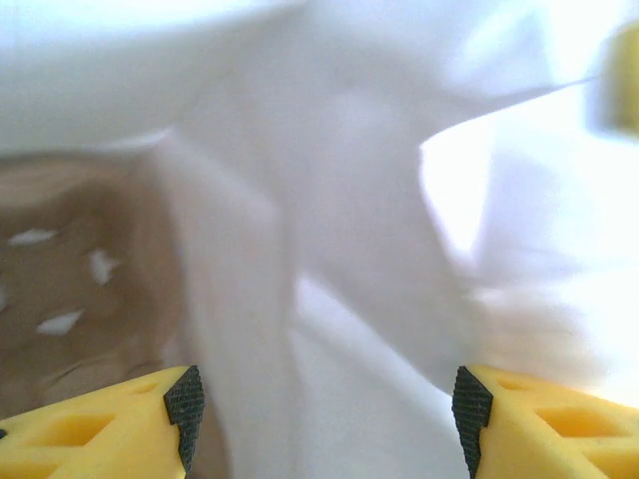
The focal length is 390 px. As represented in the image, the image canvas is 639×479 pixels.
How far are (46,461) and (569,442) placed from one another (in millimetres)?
79

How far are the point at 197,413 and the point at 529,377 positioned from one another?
74 mm

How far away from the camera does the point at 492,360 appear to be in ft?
0.30

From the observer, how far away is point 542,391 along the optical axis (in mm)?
74

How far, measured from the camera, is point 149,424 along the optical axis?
0.225 feet

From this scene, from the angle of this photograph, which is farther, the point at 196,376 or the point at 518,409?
the point at 196,376

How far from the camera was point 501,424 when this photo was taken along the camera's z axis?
0.232ft

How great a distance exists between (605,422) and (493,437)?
1.9 cm

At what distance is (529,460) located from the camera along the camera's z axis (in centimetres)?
6.2

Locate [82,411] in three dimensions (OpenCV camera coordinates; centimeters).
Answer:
(-4.3, 3.2, 7.1)

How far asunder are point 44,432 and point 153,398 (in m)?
0.02

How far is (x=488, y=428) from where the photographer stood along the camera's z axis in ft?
0.25

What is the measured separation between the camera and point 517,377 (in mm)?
81

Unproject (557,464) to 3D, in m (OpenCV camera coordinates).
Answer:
(0.033, 0.032, 0.055)

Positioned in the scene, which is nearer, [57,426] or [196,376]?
[57,426]

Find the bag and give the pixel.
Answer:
[338, 230]

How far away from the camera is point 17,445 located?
6.0cm
